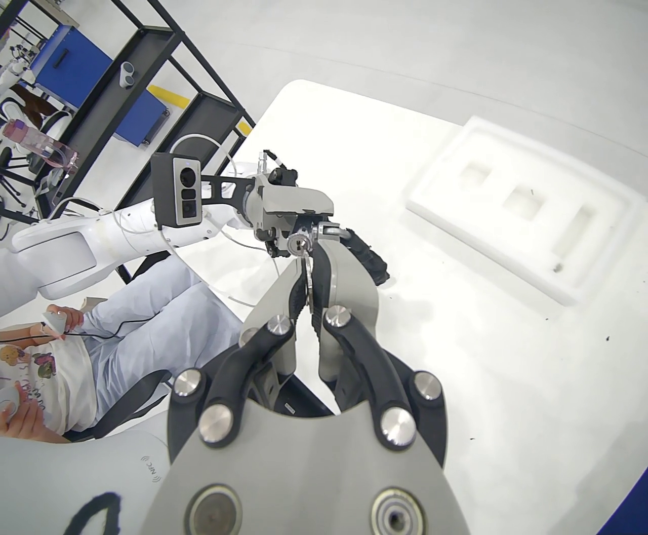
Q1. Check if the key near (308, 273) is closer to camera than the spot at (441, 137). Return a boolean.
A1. true

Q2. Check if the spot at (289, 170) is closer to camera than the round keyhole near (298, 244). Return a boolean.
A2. false

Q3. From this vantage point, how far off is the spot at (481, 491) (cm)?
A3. 33.1cm

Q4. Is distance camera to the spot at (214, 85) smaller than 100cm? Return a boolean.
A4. false

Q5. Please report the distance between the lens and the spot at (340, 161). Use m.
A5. 0.560m

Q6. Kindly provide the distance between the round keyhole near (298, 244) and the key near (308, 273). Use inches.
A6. 2.6in

